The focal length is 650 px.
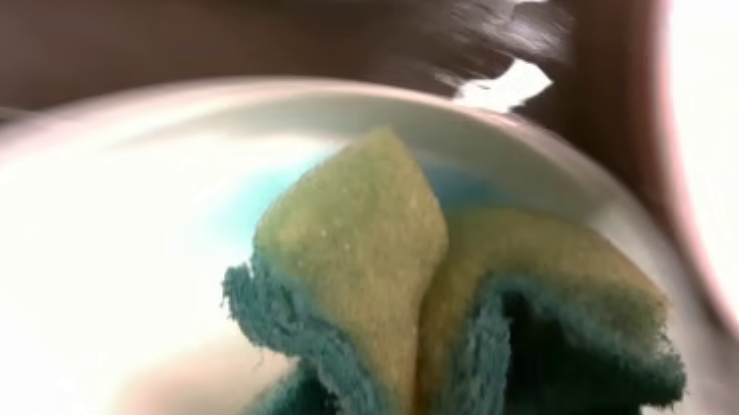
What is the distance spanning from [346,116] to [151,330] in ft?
0.156

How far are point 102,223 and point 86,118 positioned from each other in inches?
0.61

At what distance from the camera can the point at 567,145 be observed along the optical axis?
0.135 metres

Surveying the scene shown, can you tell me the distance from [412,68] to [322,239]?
0.145 feet

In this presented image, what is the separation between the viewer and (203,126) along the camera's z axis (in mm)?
104

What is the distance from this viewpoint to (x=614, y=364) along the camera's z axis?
95 millimetres

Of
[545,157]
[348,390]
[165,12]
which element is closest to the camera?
[348,390]

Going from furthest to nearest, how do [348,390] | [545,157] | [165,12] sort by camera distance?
[545,157], [165,12], [348,390]

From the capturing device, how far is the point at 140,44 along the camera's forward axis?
98 millimetres

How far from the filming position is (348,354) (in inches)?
3.13

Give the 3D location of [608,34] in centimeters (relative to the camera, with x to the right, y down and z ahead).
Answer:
(5.2, -3.7, 13.5)

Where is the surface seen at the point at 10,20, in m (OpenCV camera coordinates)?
(-0.049, -0.026, 0.091)

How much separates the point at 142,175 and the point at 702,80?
127 millimetres

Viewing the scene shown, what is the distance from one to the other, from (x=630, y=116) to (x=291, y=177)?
0.263 ft

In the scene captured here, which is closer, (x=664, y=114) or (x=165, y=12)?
(x=165, y=12)

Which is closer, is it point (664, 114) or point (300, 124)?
point (300, 124)

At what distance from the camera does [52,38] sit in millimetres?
94

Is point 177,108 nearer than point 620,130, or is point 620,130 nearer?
point 177,108

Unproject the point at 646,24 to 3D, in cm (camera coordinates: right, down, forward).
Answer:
(6.2, -4.1, 13.9)

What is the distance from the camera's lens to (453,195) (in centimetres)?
12.5

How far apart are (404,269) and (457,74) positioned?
0.157ft

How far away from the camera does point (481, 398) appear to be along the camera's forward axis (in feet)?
0.260

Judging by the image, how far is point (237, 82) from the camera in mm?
105
